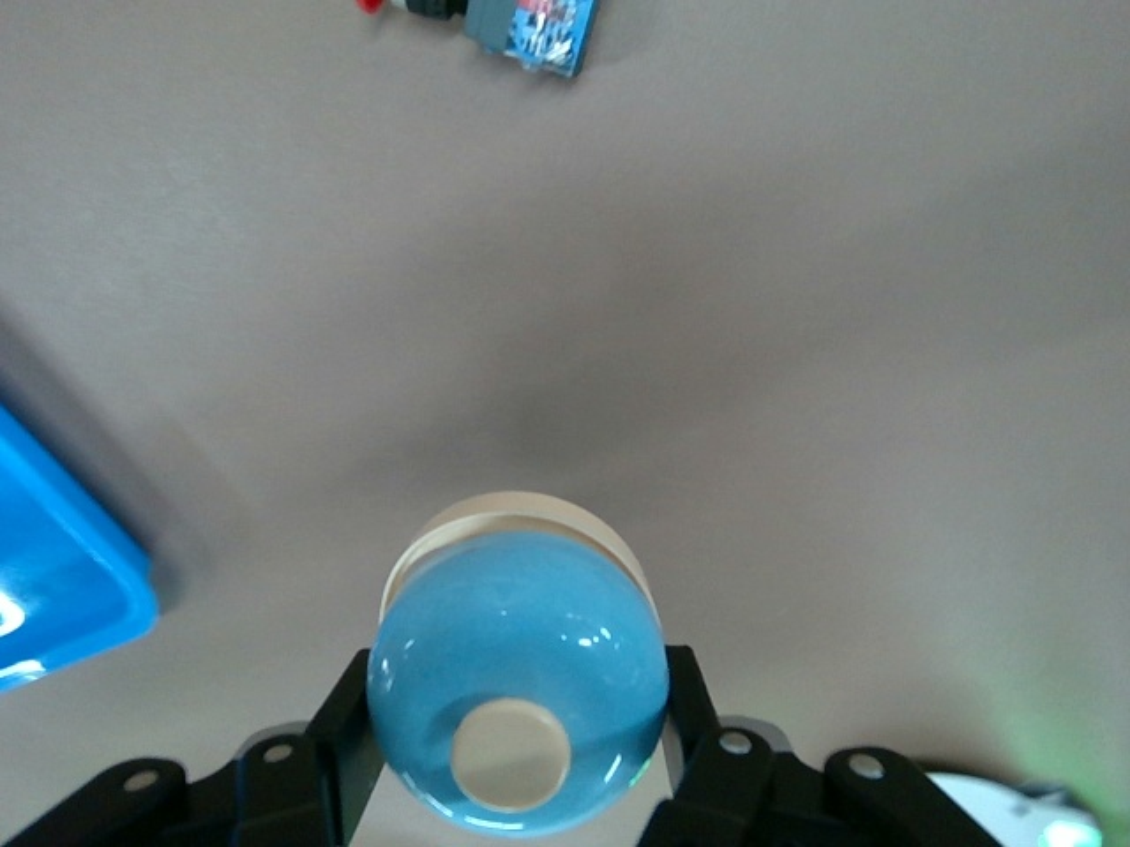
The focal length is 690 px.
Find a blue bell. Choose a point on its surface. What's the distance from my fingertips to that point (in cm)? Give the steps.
Where the fingertips would meet: at (523, 674), depth ~ 16.4 cm
Blue bell: at (519, 703), depth ~ 10.9 cm
Ahead = object depth - fingertip depth = 10.9 - 16.4 = -5.5 cm
Right of the fingertips ~ 0.3 cm
Down from the fingertips ~ -1.5 cm
Straight-line distance = sqrt(ahead**2 + right**2 + down**2) = sqrt((-5.5)**2 + 0.3**2 + (-1.5)**2) = 5.7 cm
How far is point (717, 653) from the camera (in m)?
0.374
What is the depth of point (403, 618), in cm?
12.1
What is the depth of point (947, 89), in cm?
23.3
